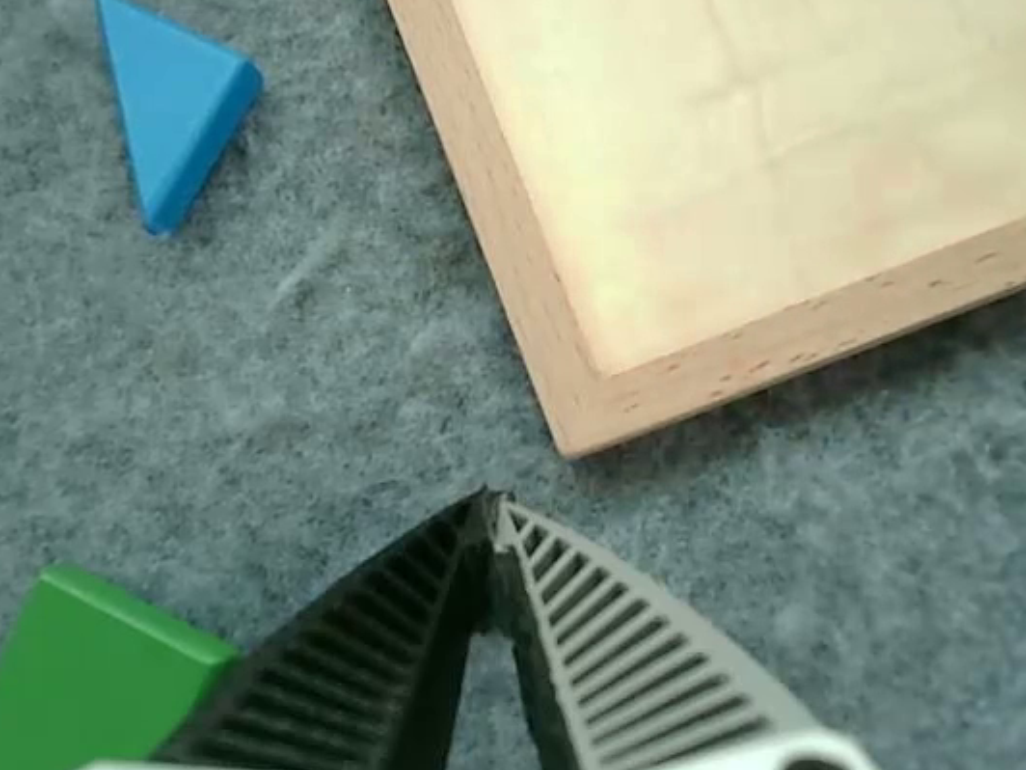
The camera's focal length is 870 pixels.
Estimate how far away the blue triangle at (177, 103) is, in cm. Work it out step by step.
True size ≈ 2.4 cm
Opposite edges: (121, 115), (260, 86)
Apparent size = √((260 − 121)² + (115 − 86)²) = 142 px
Depth = focal length × true size / apparent size = 870 × 2.4 / 142 = 14.7 cm
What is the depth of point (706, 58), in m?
0.14
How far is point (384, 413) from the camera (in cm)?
14.4
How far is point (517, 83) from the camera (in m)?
0.15
